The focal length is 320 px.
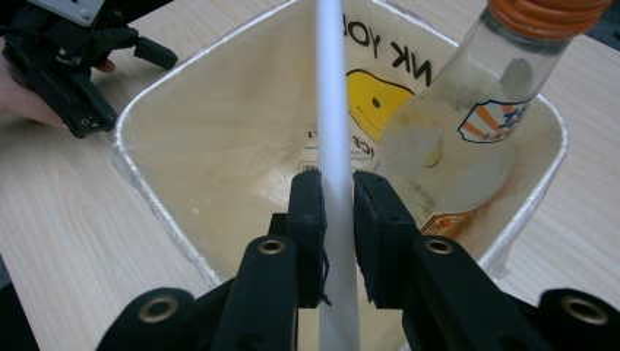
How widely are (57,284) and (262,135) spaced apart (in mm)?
203

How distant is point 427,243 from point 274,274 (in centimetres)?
3.5

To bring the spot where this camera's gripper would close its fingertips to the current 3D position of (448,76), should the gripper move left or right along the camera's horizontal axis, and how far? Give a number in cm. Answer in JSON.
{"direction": "right", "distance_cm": 4.1}

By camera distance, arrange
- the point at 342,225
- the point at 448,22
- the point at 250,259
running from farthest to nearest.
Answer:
1. the point at 448,22
2. the point at 342,225
3. the point at 250,259

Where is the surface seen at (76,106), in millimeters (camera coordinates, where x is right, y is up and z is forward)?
(-186, 55, 252)

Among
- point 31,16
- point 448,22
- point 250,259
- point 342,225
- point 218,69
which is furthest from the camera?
point 448,22

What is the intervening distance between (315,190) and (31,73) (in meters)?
0.278

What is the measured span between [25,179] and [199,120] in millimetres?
237

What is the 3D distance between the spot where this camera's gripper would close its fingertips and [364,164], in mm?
177

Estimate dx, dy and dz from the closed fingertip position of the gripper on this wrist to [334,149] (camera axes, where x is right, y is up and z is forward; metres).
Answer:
(0.000, 0.016, 0.001)

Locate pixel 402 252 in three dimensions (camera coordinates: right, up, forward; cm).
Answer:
(2.2, -1.8, 7.6)

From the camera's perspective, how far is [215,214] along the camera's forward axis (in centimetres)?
17.5

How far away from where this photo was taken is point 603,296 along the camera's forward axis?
0.235m

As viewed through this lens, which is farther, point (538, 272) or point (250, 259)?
point (538, 272)

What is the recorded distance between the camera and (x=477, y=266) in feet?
0.208

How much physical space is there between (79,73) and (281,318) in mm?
303

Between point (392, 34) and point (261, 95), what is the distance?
8.9cm

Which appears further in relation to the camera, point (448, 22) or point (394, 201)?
point (448, 22)

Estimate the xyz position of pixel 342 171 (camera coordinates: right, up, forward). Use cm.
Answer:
(1.2, 0.1, 11.0)

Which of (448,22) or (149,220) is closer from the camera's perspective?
(149,220)

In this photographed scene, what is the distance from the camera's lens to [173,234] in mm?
117

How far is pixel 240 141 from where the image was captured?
0.728 ft

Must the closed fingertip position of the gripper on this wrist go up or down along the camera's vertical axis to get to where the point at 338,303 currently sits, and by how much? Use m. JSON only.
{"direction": "down", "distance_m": 0.031}

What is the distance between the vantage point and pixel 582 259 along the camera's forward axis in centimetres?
24.8

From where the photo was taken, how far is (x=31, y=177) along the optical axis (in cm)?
29.8

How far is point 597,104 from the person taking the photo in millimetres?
317

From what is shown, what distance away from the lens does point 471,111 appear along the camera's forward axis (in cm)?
11.0
